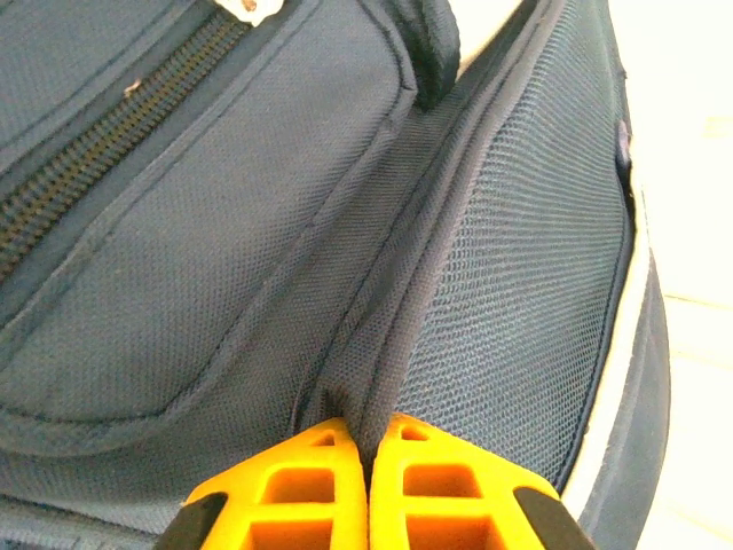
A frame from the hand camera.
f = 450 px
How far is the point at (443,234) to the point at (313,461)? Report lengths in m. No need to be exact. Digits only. 0.05
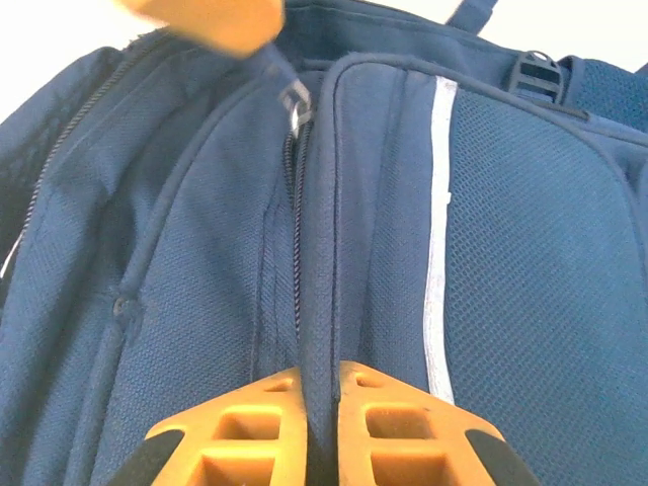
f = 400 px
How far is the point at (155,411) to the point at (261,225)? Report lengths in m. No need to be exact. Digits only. 0.06
